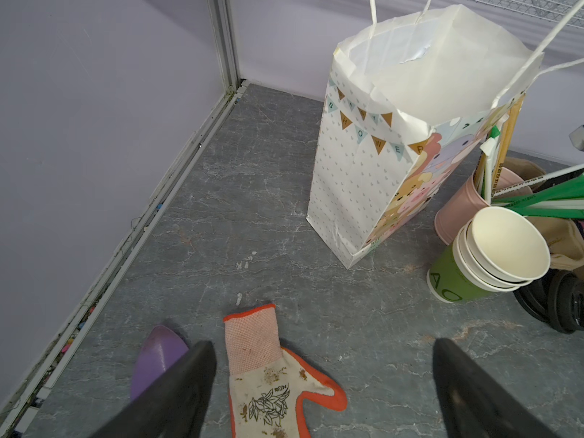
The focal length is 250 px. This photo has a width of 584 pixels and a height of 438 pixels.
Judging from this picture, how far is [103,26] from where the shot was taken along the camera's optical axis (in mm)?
346

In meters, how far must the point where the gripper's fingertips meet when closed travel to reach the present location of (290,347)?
0.267

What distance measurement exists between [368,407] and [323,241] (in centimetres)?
22.0

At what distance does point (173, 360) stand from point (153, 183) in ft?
1.022

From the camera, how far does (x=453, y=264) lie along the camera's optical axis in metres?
0.304

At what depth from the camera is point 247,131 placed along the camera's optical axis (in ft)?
1.782

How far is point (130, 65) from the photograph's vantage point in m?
0.394

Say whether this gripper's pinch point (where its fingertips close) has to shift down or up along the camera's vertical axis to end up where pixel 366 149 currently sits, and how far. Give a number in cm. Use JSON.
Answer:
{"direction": "up", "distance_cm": 11.1}

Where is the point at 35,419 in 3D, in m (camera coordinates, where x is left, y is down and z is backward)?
(0.279, 0.206, -0.305)

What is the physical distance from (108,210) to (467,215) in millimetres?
563

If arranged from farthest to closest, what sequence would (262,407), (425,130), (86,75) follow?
1. (86,75)
2. (262,407)
3. (425,130)

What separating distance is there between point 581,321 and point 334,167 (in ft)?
1.372

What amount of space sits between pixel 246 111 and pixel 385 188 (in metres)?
0.446

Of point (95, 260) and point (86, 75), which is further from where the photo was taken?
point (95, 260)

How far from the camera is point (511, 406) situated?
0.191 feet

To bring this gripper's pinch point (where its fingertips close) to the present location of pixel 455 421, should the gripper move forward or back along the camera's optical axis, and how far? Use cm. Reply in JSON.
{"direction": "back", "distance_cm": 1.9}

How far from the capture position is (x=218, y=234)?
0.419m

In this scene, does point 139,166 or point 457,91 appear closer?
point 457,91

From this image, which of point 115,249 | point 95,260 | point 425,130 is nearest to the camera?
point 425,130

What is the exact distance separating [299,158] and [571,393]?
54.5 cm

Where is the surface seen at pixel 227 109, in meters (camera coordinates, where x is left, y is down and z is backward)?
(0.143, -0.233, -0.574)

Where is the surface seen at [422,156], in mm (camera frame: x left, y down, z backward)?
(-104, -46, -184)

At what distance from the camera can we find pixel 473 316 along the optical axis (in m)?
0.355

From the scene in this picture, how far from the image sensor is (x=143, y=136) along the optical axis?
1.488ft

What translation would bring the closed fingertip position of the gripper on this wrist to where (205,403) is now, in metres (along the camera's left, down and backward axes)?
(0.041, 0.013, 0.002)

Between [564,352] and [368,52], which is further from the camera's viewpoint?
[564,352]

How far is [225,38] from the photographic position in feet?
1.880
